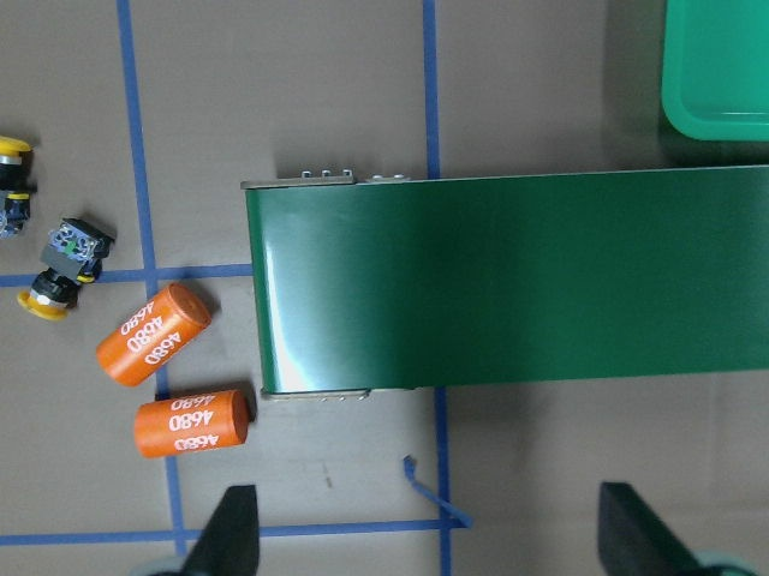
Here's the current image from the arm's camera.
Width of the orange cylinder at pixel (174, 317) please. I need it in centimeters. Approximately 4.4cm.
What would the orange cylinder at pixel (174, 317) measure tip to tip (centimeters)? Approximately 8.8cm.
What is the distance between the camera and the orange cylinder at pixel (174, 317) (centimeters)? Approximately 42.6cm.
